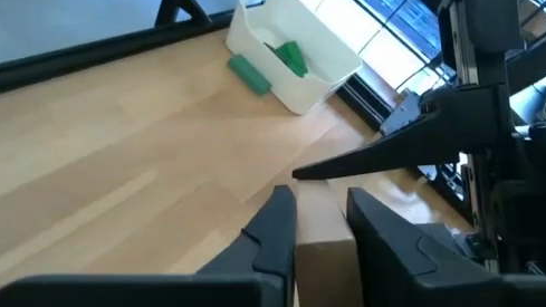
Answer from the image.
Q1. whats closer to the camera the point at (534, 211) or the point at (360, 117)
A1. the point at (534, 211)

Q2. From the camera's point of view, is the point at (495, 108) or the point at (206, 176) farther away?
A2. the point at (206, 176)

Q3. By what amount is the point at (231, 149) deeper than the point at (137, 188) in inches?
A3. about 3.6 inches

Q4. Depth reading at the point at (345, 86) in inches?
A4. about 26.1 inches

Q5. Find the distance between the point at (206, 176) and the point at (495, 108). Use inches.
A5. about 13.2 inches

